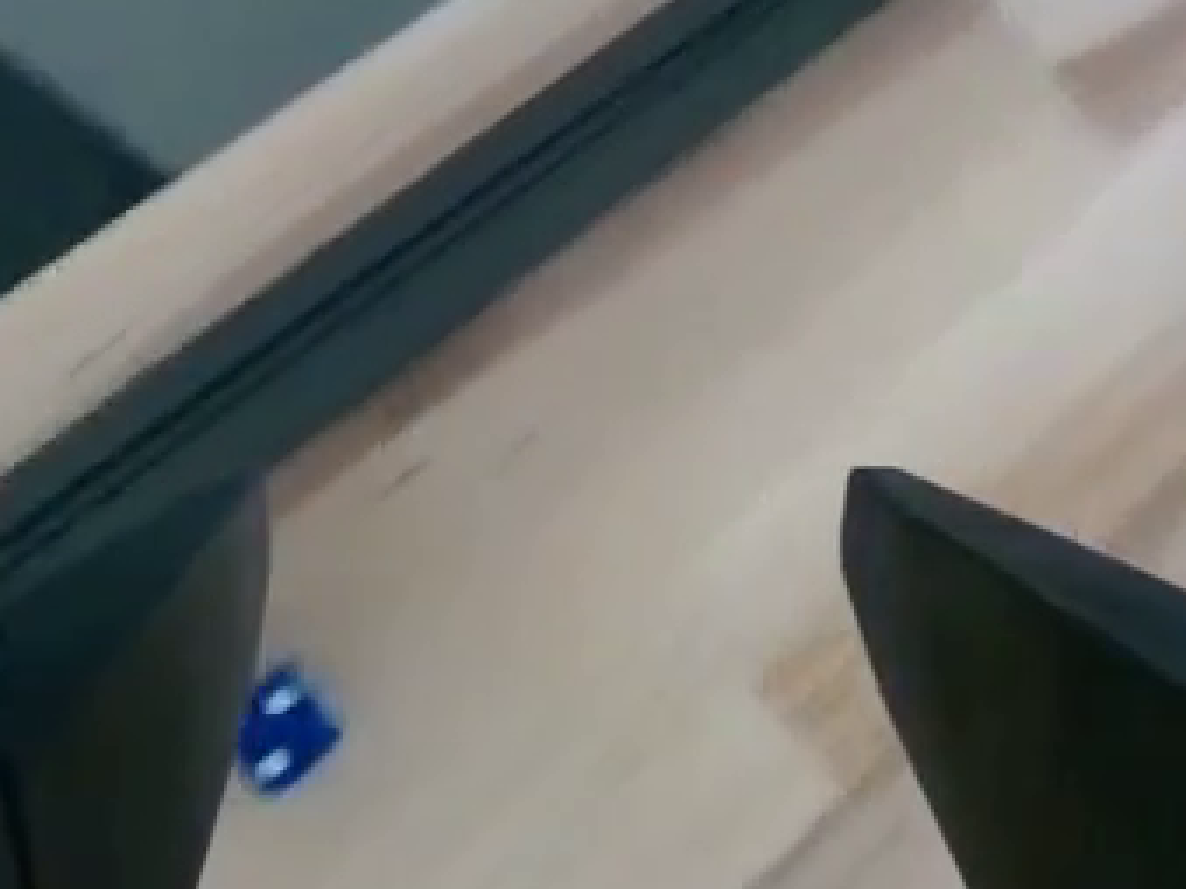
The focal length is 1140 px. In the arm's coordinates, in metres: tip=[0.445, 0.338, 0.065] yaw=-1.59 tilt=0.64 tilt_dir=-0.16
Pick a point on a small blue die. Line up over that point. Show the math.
Small blue die: pixel (288, 740)
Going straight down, the gripper lands at: (491, 564)
Error right in the picture ≈ -0.030 m
Error up in the picture ≈ -0.025 m
Picture right, in the arm's axes = (cos(yaw), sin(yaw)) = (cos(-1.59), sin(-1.59)) = (-0.019, -1.000)
Picture up, in the arm's axes = (-sin(yaw), cos(yaw)) = (1.000, -0.019)
Move = error right × picture right + error up × picture up = -0.030 × (-0.019, -1.000) + (-0.025) × (1.000, -0.019) = (-0.024, 0.030) m
Target = tip + move = (0.445, 0.338) + (-0.024, 0.030) = (0.421, 0.368) m
Distance to move = √((-0.024)² + 0.030²) = 0.038 m
Lined up before the move (within 0.02 m)? 0.038 ≥ 0.02, so no
